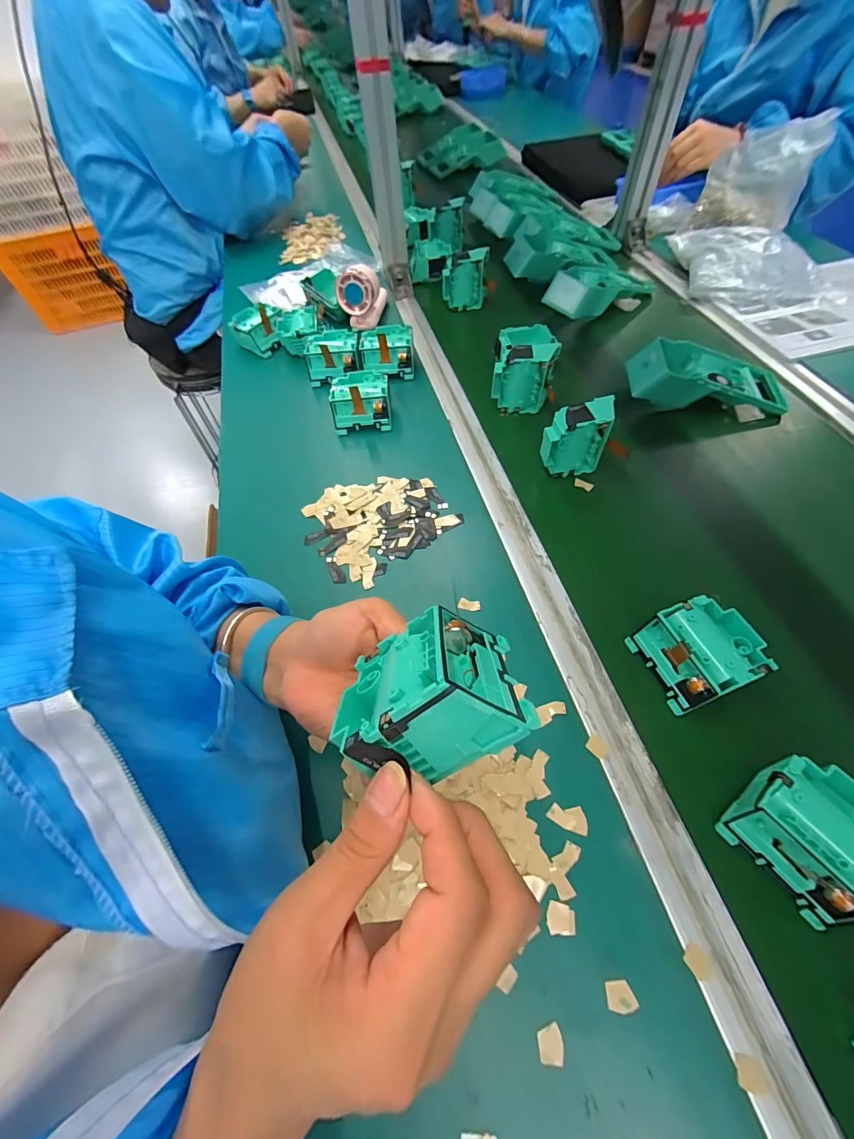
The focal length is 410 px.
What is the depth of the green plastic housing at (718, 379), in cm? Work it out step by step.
Edges: (625, 372), (779, 385)
True span ≈ 19.6 cm
Span in pixels = √((779 − 625)² + (385 − 372)²) = 155 px
Distance from the camera = focal length × true span / span in pixels = 410 × 19.6 / 155 = 51.8 cm
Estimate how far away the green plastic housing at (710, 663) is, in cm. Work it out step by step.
Edges: (625, 641), (777, 670)
True span ≈ 13.0 cm
Span in pixels = √((777 − 625)² + (670 − 641)²) = 155 px
Distance from the camera = focal length × true span / span in pixels = 410 × 13.0 / 155 = 34.4 cm
